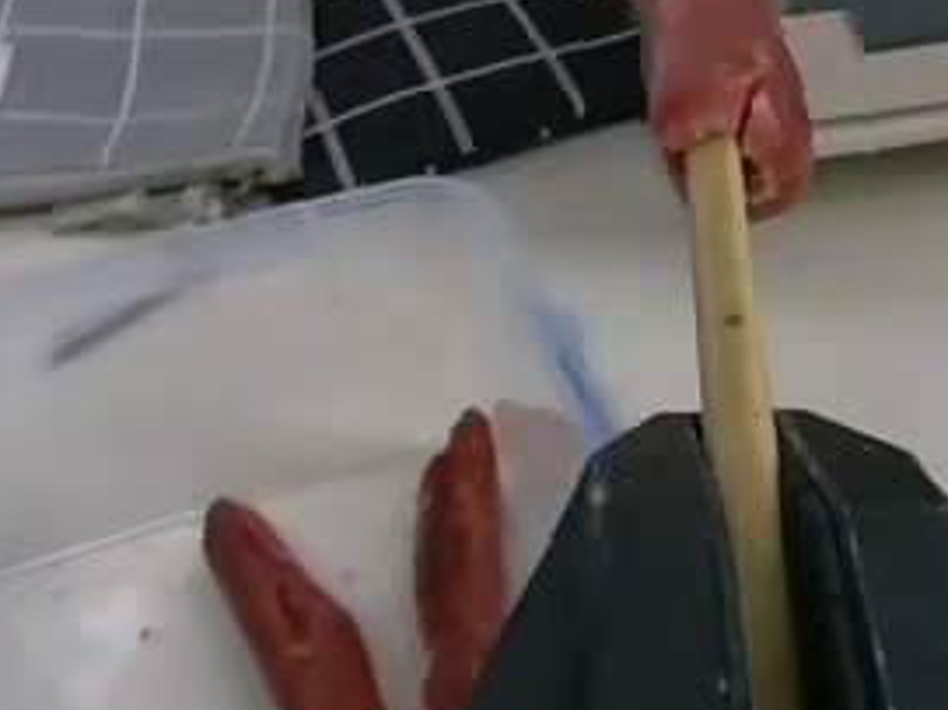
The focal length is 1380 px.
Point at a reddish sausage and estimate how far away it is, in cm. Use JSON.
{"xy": [708, 54], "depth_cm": 11.8}
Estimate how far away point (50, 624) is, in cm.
27.9
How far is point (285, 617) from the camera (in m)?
0.26
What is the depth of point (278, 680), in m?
0.25
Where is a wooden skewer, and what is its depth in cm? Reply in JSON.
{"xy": [736, 410], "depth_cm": 8.9}
